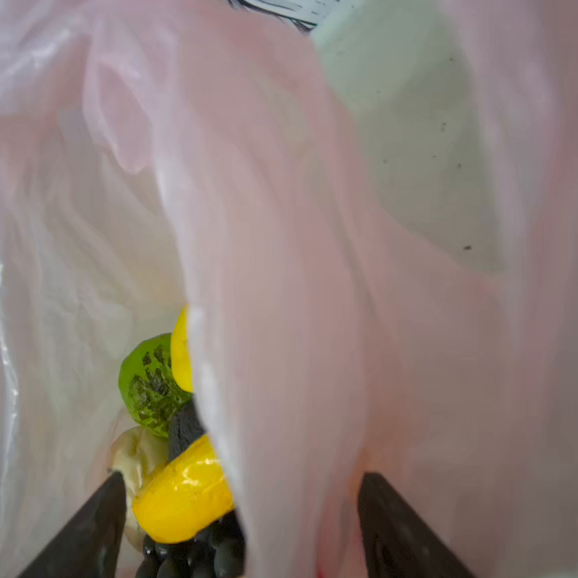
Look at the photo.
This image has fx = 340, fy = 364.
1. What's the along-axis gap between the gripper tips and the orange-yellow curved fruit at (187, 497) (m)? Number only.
0.039
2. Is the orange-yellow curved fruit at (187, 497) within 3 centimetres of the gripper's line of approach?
No.
